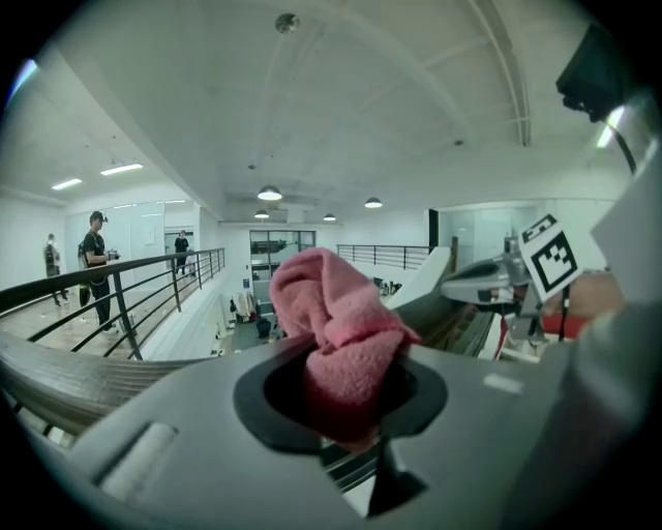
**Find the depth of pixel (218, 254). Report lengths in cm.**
~491 centimetres.

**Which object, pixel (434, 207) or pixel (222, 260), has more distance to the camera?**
Pixel (222, 260).

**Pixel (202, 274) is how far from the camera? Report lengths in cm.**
~312 centimetres.

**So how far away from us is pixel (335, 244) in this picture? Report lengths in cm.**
~885 centimetres.

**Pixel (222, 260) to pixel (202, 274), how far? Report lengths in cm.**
~300 centimetres.

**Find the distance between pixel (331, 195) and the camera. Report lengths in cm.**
~675 centimetres.

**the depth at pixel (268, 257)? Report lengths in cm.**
~736 centimetres.

